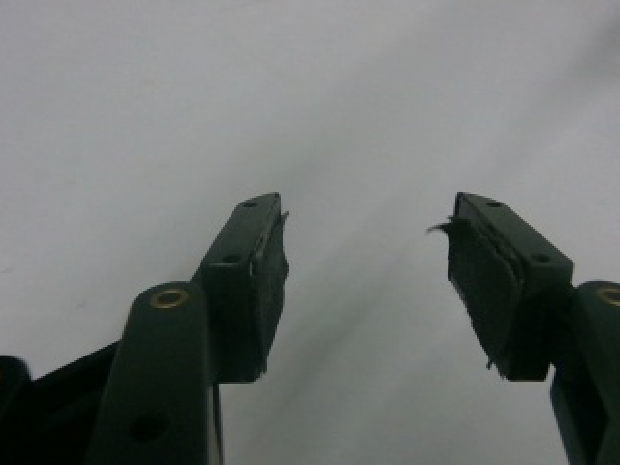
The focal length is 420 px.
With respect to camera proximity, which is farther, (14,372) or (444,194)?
(444,194)

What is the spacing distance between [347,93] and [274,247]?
0.11 metres

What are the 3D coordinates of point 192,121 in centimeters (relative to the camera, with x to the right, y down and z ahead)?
(-4.8, -4.6, 17.7)

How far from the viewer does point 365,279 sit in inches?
5.98

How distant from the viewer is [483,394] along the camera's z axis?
0.452 ft

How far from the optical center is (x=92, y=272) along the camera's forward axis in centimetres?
15.5

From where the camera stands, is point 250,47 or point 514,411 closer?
point 514,411

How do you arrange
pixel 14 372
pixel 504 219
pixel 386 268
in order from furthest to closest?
pixel 386 268 → pixel 504 219 → pixel 14 372

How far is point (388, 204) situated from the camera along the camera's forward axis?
0.533ft

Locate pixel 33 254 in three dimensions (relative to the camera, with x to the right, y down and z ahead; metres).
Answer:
(-0.099, 0.008, 0.157)

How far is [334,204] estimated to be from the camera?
0.16 m

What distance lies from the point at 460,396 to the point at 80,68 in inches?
7.93

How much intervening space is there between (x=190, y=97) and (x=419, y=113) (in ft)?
0.32

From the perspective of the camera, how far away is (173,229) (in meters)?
0.16

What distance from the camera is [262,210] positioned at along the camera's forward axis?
10.0 centimetres

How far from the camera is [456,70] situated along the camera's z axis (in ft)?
0.61

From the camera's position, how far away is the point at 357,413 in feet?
0.45

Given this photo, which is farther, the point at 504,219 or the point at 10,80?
the point at 10,80

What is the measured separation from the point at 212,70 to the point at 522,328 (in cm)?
16.4

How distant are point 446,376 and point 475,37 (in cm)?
15.3

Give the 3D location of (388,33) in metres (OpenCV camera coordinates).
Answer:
(0.037, -0.093, 0.193)

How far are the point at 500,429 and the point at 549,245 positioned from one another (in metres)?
0.08

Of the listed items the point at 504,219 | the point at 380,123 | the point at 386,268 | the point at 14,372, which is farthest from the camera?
the point at 380,123
